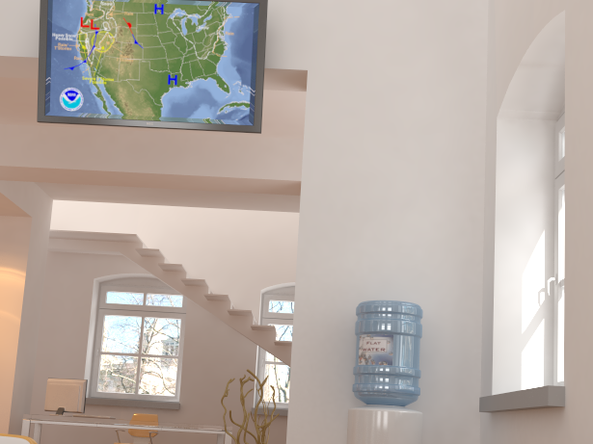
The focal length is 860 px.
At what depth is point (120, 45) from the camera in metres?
5.30

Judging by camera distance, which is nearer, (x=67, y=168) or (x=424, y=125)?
(x=424, y=125)

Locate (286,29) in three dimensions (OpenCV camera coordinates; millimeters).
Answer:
(-62, -1218, 5519)

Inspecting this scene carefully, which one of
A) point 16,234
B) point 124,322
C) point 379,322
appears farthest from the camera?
point 124,322

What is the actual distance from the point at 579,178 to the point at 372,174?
1.99m

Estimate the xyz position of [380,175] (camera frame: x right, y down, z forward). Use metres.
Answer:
(0.51, -0.28, 5.29)

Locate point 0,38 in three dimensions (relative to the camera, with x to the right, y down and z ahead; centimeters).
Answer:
(-189, -117, 552)

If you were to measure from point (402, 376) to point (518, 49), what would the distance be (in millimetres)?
1845

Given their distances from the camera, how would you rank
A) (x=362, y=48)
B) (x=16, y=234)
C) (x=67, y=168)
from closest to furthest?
(x=362, y=48)
(x=67, y=168)
(x=16, y=234)

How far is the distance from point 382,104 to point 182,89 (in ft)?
4.06

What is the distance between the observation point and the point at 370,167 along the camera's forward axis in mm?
5302

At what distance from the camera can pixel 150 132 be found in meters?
7.95

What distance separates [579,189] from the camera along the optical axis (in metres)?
3.40

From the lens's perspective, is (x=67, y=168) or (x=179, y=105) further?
(x=67, y=168)

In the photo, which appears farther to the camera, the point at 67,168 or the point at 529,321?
the point at 67,168

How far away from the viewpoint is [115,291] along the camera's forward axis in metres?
11.9

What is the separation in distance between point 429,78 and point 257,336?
5971mm

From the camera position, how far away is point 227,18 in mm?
5287

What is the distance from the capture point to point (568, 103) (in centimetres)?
363

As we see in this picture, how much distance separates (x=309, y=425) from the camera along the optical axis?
4932mm

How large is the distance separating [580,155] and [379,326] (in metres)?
1.63

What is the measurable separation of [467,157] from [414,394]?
5.13ft

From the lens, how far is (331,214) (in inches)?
206
